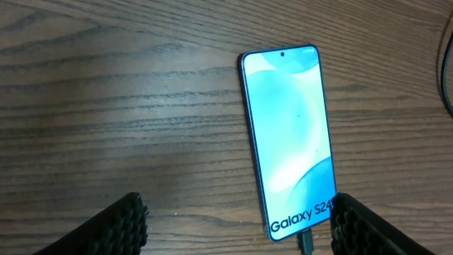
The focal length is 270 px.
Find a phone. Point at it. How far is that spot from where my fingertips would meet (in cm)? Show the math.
Where the fingertips would meet: pixel (227, 208), depth ≈ 9.5 cm
Phone: pixel (282, 87), depth ≈ 22.2 cm
Ahead = object depth - fingertip depth = 22.2 - 9.5 = 12.7 cm
Right of the fingertips ≈ 4.4 cm
Down from the fingertips ≈ -5.5 cm
Total distance = √(ahead² + right² + down²) = √(12.7² + 4.4² + (-5.5)²) = 14.5 cm
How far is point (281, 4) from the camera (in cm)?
23.0
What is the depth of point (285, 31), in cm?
23.2
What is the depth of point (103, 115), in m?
0.179
